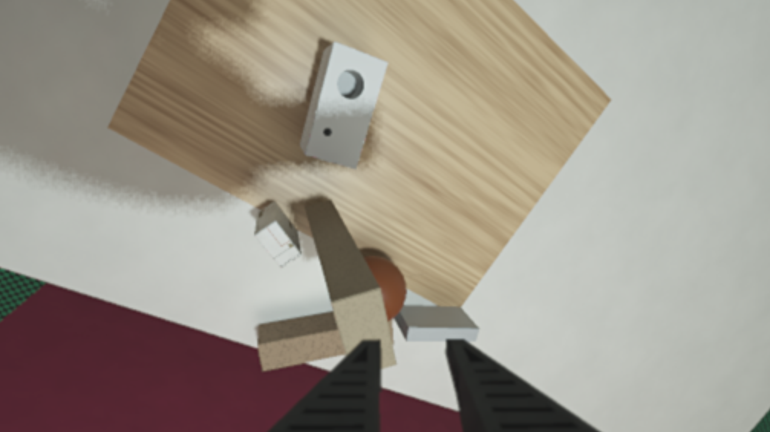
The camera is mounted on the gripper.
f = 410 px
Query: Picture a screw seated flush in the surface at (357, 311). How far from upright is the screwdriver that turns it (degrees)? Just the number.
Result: 0
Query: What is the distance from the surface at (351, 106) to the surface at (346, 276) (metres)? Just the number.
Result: 0.140
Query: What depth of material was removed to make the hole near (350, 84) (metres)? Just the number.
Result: 0.033
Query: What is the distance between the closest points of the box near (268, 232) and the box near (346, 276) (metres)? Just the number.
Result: 0.012
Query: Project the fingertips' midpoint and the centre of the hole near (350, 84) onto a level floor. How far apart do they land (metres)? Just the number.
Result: 0.073
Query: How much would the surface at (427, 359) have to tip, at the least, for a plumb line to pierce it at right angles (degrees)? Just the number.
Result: 0
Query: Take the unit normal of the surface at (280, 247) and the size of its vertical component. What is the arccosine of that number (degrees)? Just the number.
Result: 1
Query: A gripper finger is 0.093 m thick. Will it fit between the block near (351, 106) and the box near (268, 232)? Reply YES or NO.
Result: NO
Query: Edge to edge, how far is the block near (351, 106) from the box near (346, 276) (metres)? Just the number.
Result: 0.041
